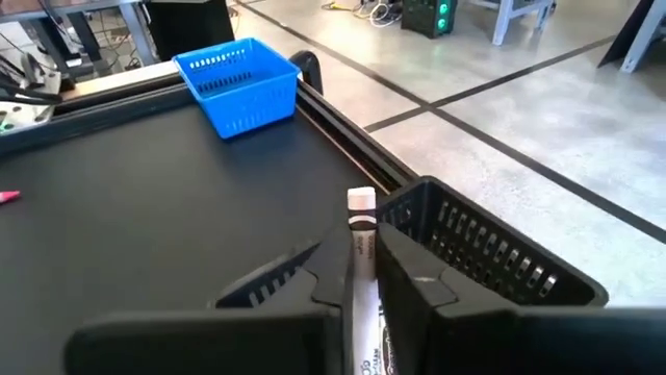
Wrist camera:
> Sharing only one half of the picture, right or left, which half would mostly show the black bin at column 489, row 250?
right
> Nudging the black bin at column 489, row 250 so it sits nearer the image's vertical centre line means moving it which way, right or left?
left
